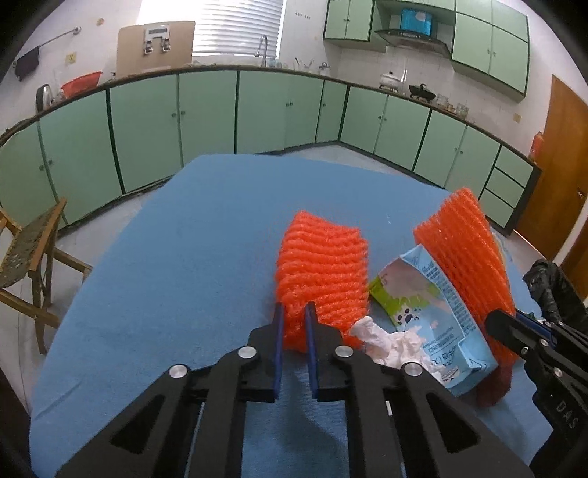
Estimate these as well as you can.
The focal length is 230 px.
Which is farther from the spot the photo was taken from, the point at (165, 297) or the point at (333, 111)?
point at (333, 111)
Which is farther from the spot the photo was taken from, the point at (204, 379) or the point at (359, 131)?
point at (359, 131)
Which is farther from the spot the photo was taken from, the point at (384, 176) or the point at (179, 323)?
point at (384, 176)
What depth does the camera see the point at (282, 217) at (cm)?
24.5
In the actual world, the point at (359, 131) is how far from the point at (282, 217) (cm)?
227.0
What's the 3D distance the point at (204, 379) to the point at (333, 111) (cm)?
239.2
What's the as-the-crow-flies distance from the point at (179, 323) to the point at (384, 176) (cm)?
40.1
